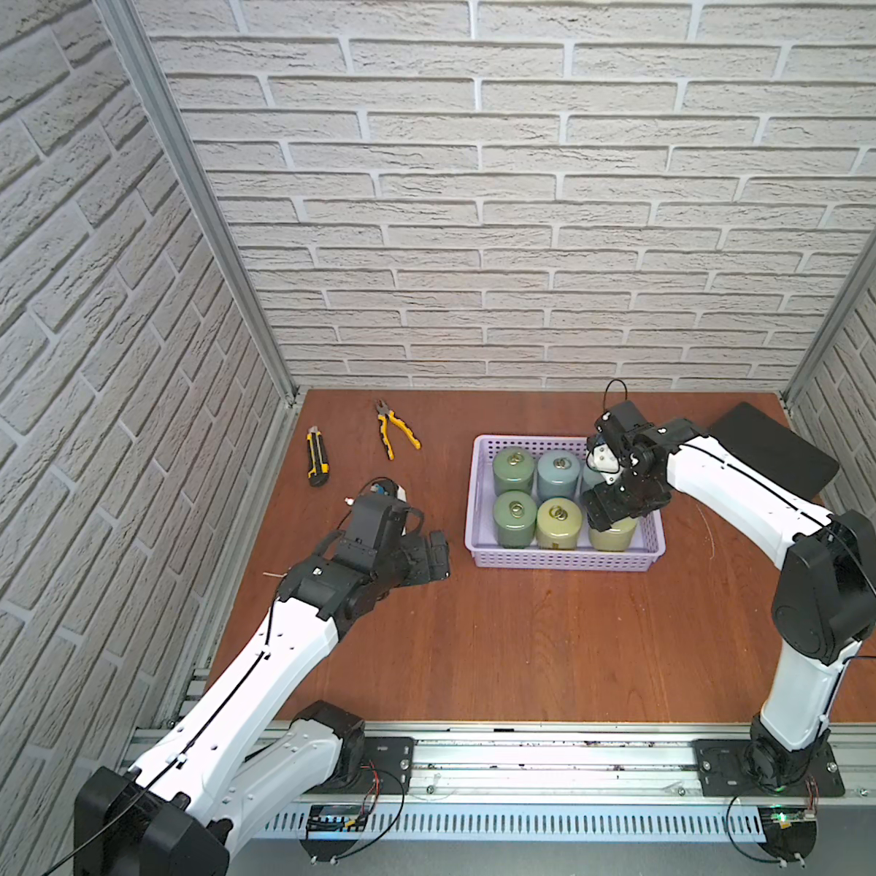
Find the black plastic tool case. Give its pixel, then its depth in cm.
(780, 445), 107.1 cm
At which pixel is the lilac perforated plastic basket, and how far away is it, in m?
(528, 510), 0.929 m
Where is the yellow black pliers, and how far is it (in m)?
(385, 415), 1.163 m
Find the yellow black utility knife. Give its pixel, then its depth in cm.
(318, 471), 106.8 cm
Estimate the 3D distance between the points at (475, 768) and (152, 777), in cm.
48.1
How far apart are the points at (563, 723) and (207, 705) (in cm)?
53.4
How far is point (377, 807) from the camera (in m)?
0.728
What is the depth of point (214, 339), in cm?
96.8
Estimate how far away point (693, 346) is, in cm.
117.2
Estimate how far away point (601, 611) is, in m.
0.909
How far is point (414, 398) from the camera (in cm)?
122.0
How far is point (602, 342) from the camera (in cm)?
116.7
